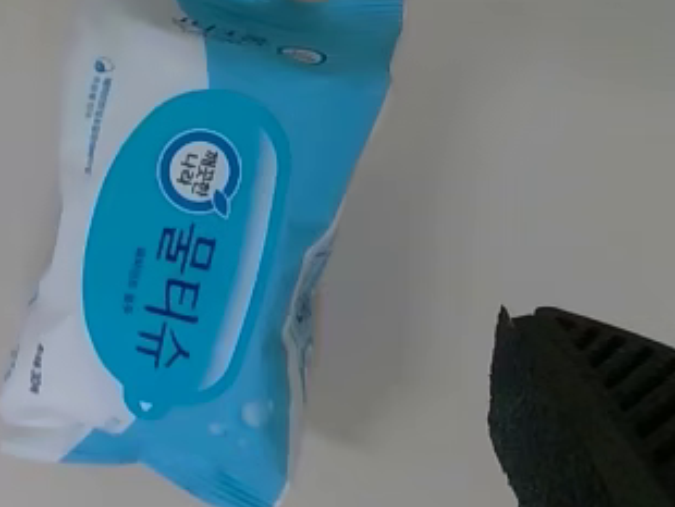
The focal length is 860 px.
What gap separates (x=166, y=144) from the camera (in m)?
0.20

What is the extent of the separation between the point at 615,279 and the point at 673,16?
0.255 ft

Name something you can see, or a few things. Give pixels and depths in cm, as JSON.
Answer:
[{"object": "pack", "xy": [183, 240], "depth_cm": 20.4}]

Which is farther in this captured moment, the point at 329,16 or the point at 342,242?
the point at 342,242

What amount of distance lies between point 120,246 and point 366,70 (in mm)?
74

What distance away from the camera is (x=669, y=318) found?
0.879 feet

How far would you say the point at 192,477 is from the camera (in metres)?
0.23

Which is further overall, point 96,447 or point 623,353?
point 96,447

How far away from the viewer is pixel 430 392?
271mm

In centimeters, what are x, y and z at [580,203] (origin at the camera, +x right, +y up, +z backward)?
(7.2, 1.5, -26.3)

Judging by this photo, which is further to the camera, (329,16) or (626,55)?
(626,55)

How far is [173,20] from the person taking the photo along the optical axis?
211 millimetres

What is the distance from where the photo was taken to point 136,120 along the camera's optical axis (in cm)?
20.4

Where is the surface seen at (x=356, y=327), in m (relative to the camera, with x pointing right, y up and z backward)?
(0.005, -0.023, -0.268)

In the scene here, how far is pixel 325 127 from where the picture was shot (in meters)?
0.21

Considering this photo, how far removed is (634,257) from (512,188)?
42 mm

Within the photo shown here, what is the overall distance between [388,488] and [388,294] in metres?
0.06

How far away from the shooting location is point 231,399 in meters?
0.21
